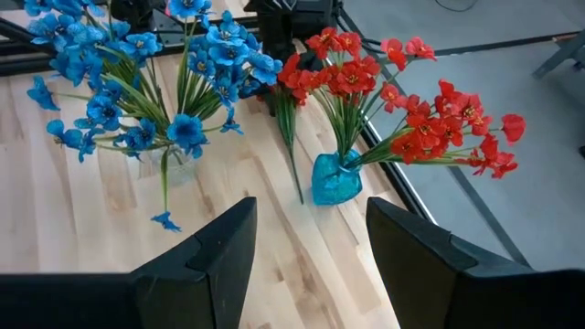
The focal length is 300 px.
Check whether the blue vase sits less than 70 cm away from the jaw tips. yes
Check whether the blue flower at (39, 92) sits less than 60 cm away from the jaw tips. yes
